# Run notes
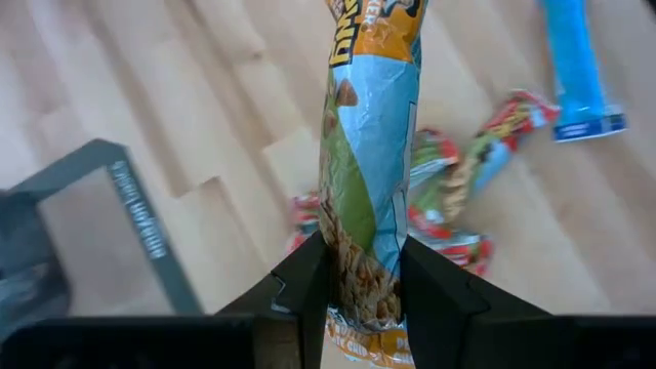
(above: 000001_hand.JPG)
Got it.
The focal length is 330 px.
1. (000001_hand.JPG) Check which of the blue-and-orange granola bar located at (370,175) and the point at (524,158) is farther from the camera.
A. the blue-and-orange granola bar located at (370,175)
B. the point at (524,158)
B.
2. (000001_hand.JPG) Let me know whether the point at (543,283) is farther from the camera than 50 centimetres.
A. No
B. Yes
A.
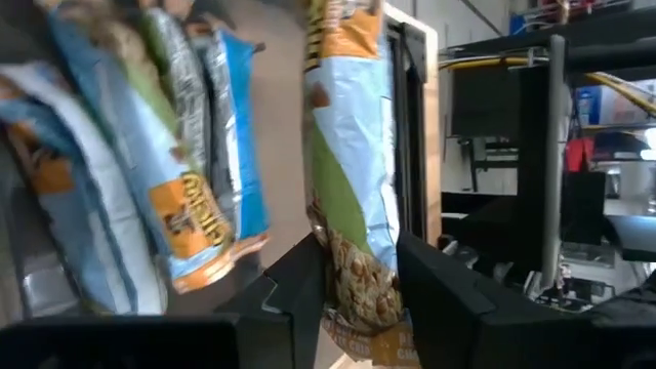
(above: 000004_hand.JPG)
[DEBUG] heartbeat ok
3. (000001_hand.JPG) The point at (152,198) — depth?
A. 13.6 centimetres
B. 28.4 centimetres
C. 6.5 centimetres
B.
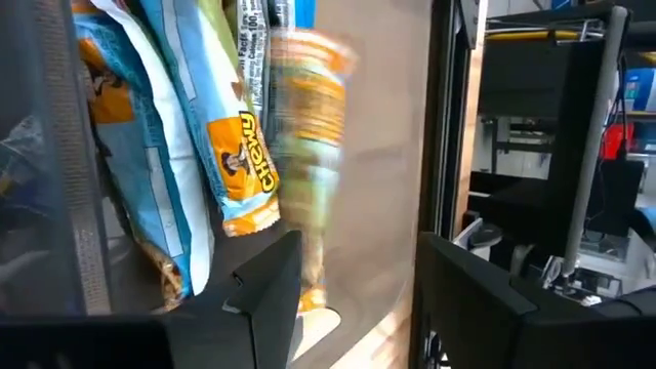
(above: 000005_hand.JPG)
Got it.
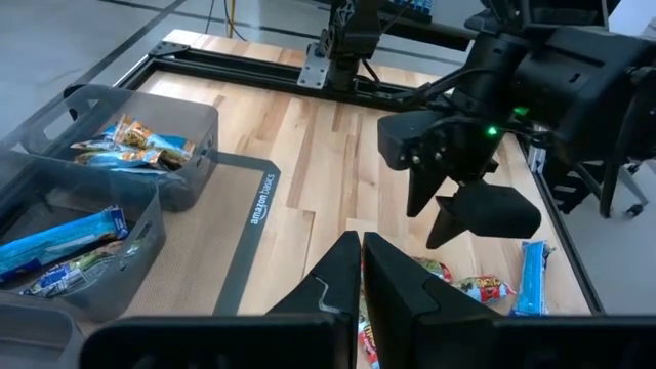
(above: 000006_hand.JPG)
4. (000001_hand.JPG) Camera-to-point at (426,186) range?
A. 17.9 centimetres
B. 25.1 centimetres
B.
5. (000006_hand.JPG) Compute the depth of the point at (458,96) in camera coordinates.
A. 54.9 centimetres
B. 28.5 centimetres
B.
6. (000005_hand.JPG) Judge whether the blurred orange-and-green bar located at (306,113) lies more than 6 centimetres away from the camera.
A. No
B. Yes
B.
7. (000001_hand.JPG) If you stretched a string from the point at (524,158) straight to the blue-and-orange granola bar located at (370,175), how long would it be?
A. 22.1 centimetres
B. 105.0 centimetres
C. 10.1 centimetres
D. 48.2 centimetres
A.
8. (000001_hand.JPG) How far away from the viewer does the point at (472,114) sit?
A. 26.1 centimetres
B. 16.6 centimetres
A.
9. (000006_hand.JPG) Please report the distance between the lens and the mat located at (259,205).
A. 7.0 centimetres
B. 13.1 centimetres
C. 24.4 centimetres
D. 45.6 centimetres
D.
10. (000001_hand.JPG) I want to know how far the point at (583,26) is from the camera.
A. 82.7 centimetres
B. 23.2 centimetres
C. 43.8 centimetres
B.
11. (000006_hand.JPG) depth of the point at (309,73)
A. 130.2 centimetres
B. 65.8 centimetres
B.
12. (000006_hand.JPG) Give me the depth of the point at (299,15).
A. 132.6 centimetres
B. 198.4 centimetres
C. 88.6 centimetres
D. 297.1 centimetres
D.
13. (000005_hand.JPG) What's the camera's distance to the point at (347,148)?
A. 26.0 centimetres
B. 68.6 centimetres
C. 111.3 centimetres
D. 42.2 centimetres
A.
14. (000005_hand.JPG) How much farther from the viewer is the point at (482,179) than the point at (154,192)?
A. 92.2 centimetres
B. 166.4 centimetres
A.
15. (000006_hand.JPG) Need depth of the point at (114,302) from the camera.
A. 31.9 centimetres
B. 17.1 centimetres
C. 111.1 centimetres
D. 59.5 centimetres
A.
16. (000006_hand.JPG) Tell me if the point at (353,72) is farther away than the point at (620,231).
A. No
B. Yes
A.
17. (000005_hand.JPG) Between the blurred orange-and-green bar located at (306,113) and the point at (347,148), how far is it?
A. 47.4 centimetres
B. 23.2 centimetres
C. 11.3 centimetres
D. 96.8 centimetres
C.
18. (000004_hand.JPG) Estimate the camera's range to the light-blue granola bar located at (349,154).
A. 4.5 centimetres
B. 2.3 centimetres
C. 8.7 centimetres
C.
